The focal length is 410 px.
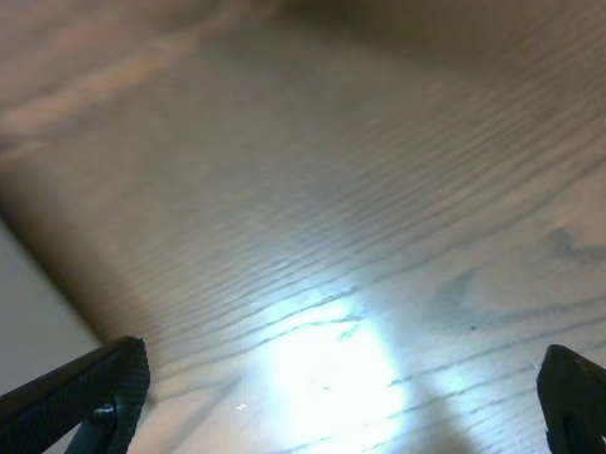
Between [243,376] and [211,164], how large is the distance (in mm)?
135

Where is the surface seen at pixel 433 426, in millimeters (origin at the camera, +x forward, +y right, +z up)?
(260, 85, -131)

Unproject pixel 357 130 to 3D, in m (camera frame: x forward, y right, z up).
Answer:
(0.226, 0.031, 0.054)

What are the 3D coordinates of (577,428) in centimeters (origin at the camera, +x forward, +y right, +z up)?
(7.7, 5.5, -4.1)

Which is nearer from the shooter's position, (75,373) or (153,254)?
(75,373)

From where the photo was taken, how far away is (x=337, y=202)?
23.6 cm

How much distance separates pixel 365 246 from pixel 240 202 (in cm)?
7.7

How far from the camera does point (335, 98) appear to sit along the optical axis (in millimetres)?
224

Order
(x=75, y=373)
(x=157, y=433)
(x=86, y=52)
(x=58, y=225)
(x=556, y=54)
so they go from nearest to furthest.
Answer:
(x=75, y=373), (x=556, y=54), (x=86, y=52), (x=58, y=225), (x=157, y=433)

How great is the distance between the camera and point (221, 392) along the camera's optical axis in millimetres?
271

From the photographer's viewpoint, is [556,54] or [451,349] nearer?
[556,54]

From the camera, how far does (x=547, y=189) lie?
0.22m

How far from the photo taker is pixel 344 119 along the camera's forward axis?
22.6 cm

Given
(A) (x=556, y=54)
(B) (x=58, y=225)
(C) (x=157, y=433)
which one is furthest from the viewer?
(C) (x=157, y=433)

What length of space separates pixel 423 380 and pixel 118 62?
0.26 metres

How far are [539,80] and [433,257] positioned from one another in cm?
11.3

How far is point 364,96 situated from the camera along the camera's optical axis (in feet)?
0.73

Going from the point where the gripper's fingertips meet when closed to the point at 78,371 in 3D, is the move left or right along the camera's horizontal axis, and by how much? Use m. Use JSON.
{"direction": "left", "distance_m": 0.048}

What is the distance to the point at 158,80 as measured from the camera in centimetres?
23.3

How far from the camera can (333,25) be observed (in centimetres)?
21.7

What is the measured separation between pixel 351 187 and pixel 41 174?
0.599 ft

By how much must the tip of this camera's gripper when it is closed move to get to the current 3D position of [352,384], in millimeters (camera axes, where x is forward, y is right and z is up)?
(165, 24, -66)

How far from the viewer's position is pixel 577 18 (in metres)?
0.20

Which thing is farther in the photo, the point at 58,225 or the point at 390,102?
the point at 58,225

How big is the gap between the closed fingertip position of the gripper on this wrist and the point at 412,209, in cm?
15.5

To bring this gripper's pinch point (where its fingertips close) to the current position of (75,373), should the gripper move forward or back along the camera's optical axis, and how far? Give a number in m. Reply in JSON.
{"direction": "back", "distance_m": 0.019}

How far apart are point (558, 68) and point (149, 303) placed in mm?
273
